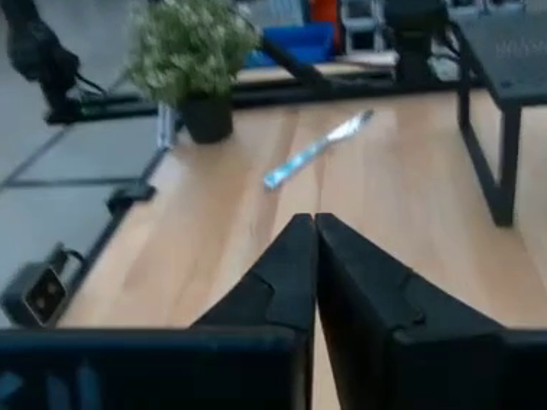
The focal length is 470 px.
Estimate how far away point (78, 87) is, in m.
0.848
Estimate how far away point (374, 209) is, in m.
0.490
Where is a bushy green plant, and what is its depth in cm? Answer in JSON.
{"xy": [194, 39], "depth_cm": 56.9}
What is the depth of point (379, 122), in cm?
65.0
